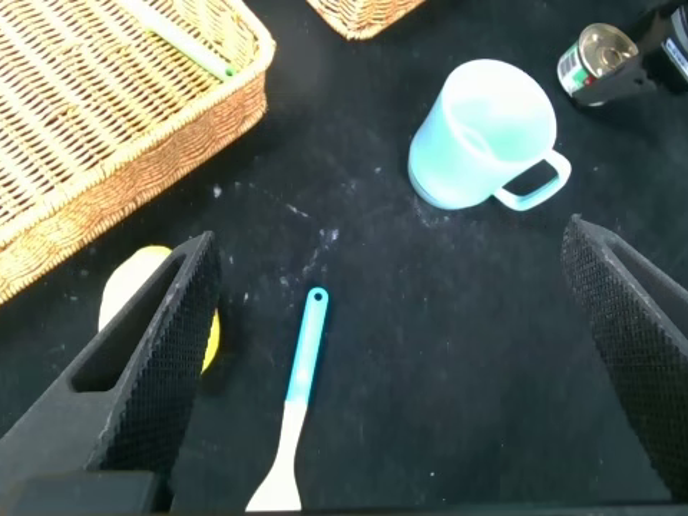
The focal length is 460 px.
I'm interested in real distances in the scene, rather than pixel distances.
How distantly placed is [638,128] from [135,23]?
18.07 inches

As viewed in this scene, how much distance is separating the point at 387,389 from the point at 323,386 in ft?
0.151

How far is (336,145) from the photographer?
37.0 centimetres

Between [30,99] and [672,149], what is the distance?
554mm

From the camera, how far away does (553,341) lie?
0.361 m

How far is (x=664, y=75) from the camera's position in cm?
34.9

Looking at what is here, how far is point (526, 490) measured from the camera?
12.77 inches

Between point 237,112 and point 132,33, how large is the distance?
11.6 centimetres

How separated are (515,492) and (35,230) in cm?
34.8

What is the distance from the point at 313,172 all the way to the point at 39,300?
204 mm

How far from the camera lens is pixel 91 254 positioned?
0.310 metres

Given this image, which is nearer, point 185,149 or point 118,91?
point 185,149

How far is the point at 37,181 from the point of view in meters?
0.308

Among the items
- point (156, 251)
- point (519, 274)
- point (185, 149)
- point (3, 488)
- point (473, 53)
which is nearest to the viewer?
point (3, 488)

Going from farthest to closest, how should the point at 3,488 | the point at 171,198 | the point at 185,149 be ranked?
the point at 171,198 > the point at 185,149 > the point at 3,488

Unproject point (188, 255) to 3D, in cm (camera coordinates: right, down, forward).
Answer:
(-3.7, -0.1, 11.0)

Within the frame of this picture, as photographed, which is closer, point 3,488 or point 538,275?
point 3,488

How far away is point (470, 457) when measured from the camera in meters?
0.323

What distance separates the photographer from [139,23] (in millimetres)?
355

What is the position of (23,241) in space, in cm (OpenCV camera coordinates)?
(-17.6, -0.9, 25.6)

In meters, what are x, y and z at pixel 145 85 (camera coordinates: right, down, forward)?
(-0.146, -0.128, 0.343)

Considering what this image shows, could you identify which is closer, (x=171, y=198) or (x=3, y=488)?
(x=3, y=488)

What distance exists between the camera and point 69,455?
66 mm
